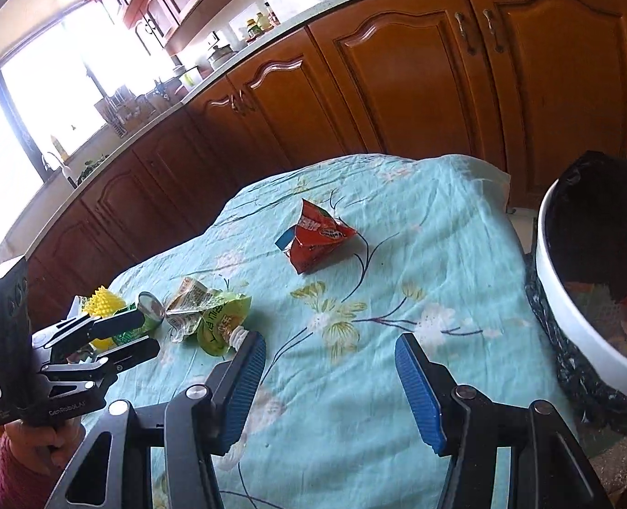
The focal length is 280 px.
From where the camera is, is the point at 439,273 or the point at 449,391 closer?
the point at 449,391

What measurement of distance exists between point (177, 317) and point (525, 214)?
0.94 metres

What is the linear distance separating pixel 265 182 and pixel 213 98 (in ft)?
2.47

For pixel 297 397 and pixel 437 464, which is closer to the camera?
pixel 437 464

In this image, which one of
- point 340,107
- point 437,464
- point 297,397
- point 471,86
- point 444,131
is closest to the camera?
point 437,464

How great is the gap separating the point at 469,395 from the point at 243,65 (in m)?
1.11

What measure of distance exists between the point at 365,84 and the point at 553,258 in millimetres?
754

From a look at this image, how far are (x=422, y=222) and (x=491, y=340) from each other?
13.0 centimetres

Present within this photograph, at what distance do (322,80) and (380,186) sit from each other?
640 mm

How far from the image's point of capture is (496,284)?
6.28 inches

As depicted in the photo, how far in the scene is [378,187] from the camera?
1.024 ft

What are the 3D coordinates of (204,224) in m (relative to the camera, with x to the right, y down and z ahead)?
(-0.582, -0.163, 1.435)

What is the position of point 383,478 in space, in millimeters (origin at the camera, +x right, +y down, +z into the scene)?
(35, 117, 110)

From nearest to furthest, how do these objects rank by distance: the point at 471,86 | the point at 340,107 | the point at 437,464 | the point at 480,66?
the point at 437,464
the point at 480,66
the point at 471,86
the point at 340,107

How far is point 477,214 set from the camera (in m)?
0.21

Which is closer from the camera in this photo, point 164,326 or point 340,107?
point 164,326

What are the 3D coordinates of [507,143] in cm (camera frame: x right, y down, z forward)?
(50.4, -30.0, 57.3)

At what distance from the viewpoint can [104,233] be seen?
1061 millimetres

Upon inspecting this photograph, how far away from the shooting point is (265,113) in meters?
0.99

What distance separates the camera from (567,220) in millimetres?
145

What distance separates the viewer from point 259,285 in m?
0.28

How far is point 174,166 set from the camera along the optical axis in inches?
49.58

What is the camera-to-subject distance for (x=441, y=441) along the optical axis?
5.8 centimetres
